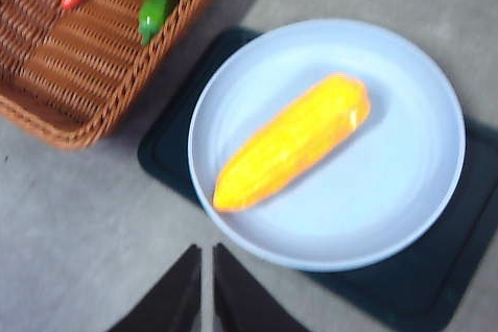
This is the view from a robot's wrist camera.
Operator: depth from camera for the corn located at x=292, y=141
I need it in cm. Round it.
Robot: around 34 centimetres
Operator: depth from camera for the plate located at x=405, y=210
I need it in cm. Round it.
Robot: around 33 centimetres
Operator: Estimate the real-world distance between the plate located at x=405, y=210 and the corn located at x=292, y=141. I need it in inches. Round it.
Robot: around 4 inches
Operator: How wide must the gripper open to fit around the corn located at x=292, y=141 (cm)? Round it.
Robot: around 5 centimetres
